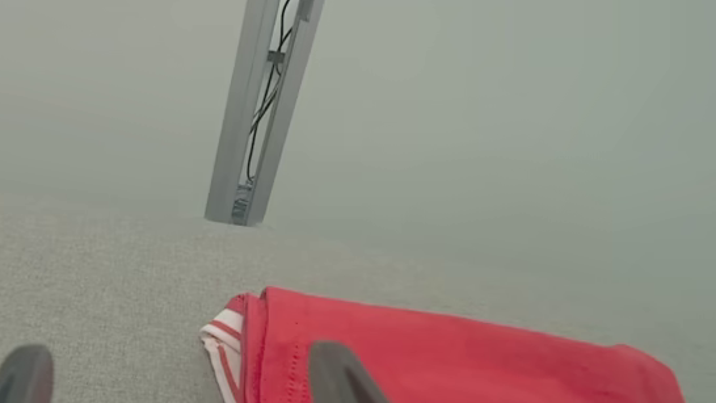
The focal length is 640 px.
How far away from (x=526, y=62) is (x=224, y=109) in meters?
0.316

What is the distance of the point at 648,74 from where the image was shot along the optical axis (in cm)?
79.2

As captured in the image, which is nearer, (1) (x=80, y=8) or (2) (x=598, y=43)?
(1) (x=80, y=8)

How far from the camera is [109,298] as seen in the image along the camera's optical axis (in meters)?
0.312

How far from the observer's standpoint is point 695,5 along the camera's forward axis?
0.771 metres

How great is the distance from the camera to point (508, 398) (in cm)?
25.4

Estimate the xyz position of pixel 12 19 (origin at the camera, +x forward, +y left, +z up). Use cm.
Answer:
(61.2, 33.7, 18.6)

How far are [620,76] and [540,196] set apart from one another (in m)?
0.144

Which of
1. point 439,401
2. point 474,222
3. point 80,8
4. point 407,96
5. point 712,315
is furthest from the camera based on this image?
point 474,222

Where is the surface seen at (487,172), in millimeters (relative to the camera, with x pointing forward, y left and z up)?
(805, -140, 28)

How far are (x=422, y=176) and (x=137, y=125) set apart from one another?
32.9 centimetres

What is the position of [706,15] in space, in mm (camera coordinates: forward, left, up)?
(778, -339, 180)

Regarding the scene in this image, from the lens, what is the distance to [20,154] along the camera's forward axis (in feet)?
2.179

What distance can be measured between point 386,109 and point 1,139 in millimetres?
419

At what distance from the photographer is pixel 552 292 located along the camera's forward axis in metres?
0.502

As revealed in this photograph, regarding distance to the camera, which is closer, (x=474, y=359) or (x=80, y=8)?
(x=474, y=359)

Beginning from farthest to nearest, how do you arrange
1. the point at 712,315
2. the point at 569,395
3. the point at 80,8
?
1. the point at 80,8
2. the point at 712,315
3. the point at 569,395

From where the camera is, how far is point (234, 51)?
68.2 cm

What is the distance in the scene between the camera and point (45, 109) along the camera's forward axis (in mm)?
652

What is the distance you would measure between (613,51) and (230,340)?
0.610 meters

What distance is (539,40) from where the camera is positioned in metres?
0.754

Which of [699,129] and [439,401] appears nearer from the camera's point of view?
[439,401]

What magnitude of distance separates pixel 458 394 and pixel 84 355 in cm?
15.7
